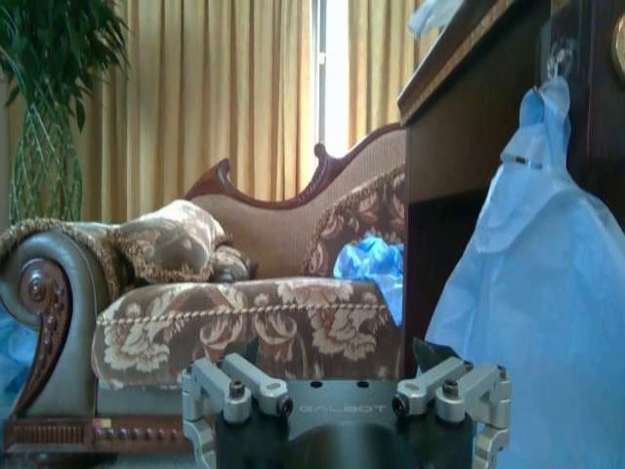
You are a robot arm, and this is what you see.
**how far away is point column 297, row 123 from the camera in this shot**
The distance between the lens and point column 297, row 123 is 244 centimetres.

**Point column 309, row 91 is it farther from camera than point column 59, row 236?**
yes

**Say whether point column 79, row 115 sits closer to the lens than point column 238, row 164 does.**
yes

